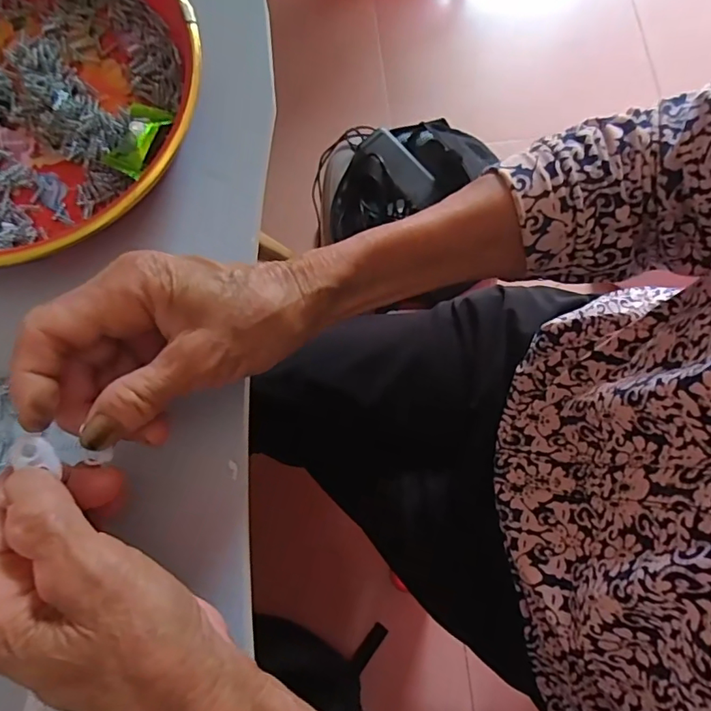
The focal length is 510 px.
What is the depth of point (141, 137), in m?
0.280
